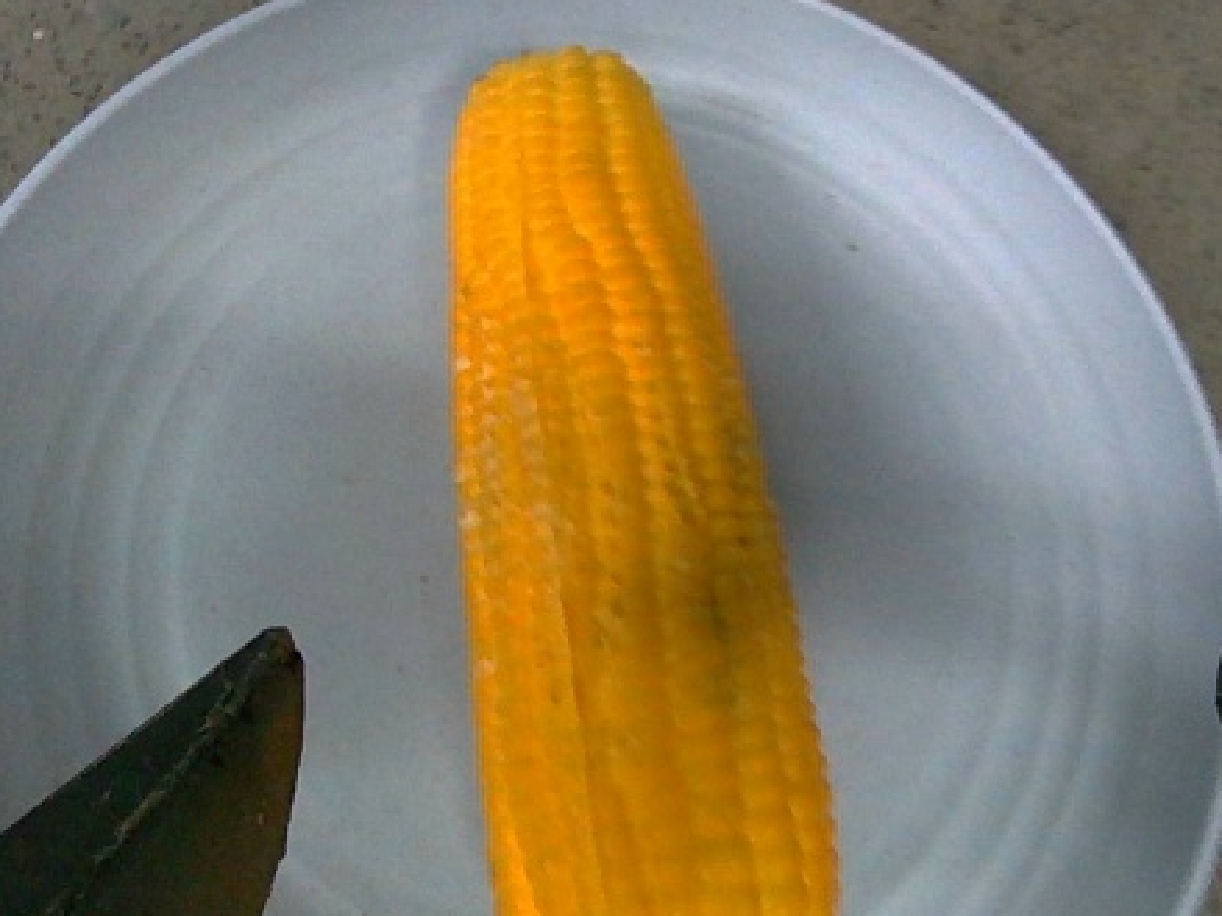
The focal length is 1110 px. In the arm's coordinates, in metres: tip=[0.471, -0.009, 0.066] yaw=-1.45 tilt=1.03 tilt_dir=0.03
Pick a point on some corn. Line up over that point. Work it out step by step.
Corn: pixel (661, 850)
Spot straight below the gripper: (660, 761)
Gap right in the picture ≈ 0.001 m
Gap up in the picture ≈ -0.010 m
Picture right, in the arm's axes = (cos(yaw), sin(yaw)) = (cos(-1.45), sin(-1.45)) = (0.121, -0.993)
Picture up, in the arm's axes = (-sin(yaw), cos(yaw)) = (0.993, 0.121)
Move = gap right × picture right + gap up × picture up = 0.001 × (0.121, -0.993) + (-0.010) × (0.993, 0.121) = (-0.010, -0.002) m
Goal = tip + move = (0.471, -0.009) + (-0.010, -0.002) = (0.461, -0.011) m
Length of the move = √((-0.010)² + (-0.002)²) = 0.010 m
Already lined up (within 0.02 m)? 0.010 < 0.02, so yes
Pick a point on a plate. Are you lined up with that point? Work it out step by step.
Plate: pixel (160, 446)
Spot straight below the gripper: (660, 761)
Gap right in the picture ≈ -0.081 m
Gap up in the picture ≈ 0.054 m
Picture right, in the arm's axes = (cos(yaw), sin(yaw)) = (cos(-1.45), sin(-1.45)) = (0.121, -0.993)
Picture up, in the arm's axes = (-sin(yaw), cos(yaw)) = (0.993, 0.121)
Move = gap right × picture right + gap up × picture up = -0.081 × (0.121, -0.993) + 0.054 × (0.993, 0.121) = (0.044, 0.087) m
Goal = tip + move = (0.471, -0.009) + (0.044, 0.087) = (0.515, 0.078) m
Length of the move = √(0.044² + 0.087²) = 0.097 m
Lined up (within 0.02 m)? 0.097 ≥ 0.02, so no
